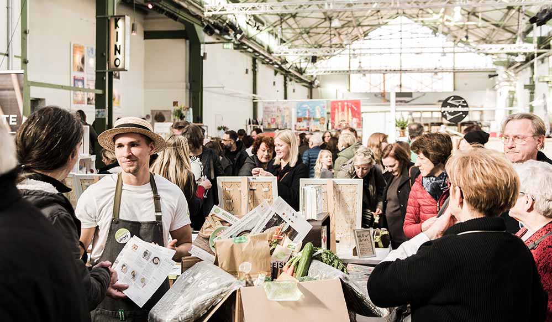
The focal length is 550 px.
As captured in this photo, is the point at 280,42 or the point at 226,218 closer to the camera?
the point at 226,218

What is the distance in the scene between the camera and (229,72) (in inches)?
810

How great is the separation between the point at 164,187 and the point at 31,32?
986cm

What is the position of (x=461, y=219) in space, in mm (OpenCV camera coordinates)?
(630, 198, 1888)

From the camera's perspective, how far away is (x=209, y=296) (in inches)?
83.7

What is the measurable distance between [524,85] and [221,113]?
11925mm

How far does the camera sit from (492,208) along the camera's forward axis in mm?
1830

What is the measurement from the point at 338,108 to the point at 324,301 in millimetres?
11828

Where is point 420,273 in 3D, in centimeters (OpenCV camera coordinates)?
(46, 36, 177)

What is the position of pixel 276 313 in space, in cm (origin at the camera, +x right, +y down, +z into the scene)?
(0, 57, 207)

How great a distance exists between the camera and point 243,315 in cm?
211

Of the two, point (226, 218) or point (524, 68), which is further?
point (524, 68)

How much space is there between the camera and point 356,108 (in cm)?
1352

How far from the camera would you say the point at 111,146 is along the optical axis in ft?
9.99

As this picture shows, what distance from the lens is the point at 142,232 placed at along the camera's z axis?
2.57 metres

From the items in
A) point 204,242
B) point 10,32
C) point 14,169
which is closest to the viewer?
point 14,169

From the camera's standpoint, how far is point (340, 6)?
14727 millimetres

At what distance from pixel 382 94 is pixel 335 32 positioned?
5.92 m

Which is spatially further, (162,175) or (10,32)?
(10,32)

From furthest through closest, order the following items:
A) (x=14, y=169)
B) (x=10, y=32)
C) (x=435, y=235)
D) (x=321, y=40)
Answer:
1. (x=321, y=40)
2. (x=10, y=32)
3. (x=435, y=235)
4. (x=14, y=169)

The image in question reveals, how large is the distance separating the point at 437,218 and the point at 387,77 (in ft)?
101

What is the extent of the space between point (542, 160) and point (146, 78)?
1493 centimetres

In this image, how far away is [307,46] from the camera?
28734 millimetres
